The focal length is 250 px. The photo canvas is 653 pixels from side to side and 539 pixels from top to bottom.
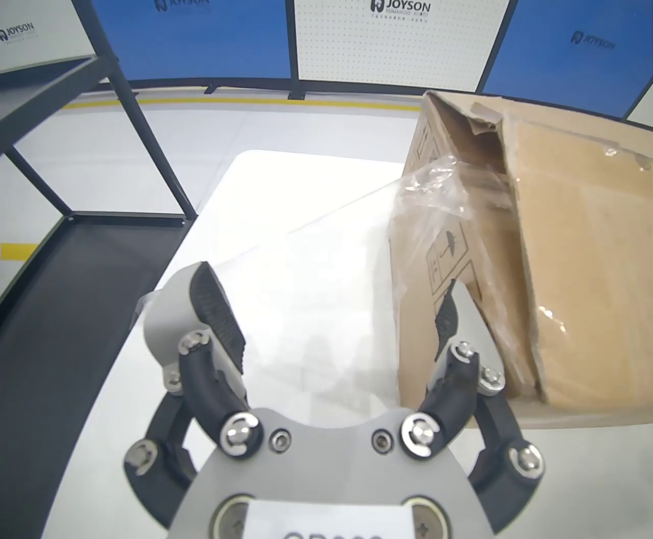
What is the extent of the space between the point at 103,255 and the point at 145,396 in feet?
1.726

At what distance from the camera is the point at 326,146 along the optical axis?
5.122ft

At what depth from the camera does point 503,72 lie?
5.768ft

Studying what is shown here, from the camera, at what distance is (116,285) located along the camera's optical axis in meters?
0.508

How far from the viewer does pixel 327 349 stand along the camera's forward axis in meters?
0.242

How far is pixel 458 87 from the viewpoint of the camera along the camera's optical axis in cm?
188.6

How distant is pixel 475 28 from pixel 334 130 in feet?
4.033

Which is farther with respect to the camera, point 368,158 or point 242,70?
point 242,70

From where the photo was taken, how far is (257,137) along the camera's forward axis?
1.599m

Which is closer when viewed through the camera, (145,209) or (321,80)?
(145,209)

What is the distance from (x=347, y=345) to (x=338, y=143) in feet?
5.305

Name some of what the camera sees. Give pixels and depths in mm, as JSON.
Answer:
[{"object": "box", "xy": [561, 230], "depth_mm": 92}]

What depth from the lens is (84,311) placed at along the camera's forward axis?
473 millimetres

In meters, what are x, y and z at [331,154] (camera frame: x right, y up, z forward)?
(-0.006, 0.715, 1.509)

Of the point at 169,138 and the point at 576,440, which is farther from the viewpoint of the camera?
the point at 169,138

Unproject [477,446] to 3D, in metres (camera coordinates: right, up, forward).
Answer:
(0.123, -0.150, 0.196)

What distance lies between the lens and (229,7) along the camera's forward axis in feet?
4.908

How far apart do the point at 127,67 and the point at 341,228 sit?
2661 mm
